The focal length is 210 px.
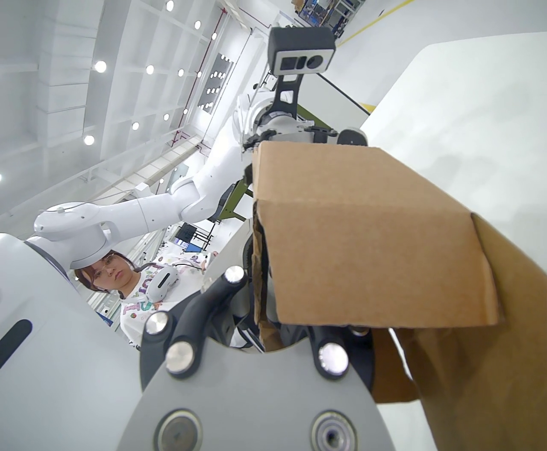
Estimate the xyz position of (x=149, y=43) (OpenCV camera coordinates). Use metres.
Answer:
(-2.566, -3.565, 4.022)

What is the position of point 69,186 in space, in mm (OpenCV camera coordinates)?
(-4131, -535, 3907)

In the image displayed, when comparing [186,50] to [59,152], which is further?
[186,50]

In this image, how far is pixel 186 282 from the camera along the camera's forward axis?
86.7 centimetres

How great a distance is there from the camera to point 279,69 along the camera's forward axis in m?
0.215

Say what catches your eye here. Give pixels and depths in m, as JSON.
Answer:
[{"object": "carton", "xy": [367, 247], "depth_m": 0.070}]

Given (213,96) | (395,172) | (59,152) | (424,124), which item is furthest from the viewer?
(213,96)

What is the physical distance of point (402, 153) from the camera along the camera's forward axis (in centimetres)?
34.2

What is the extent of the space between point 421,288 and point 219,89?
22.612ft

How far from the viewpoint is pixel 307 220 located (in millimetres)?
72

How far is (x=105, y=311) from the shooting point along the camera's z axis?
3820 millimetres

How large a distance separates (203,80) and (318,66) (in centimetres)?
698.5

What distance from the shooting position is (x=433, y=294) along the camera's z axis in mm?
63

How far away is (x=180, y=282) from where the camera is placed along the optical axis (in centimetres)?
86.1

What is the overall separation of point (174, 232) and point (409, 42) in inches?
206.91

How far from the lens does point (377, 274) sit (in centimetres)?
6.6

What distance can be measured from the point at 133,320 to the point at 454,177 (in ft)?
3.358

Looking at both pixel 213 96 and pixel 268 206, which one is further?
pixel 213 96
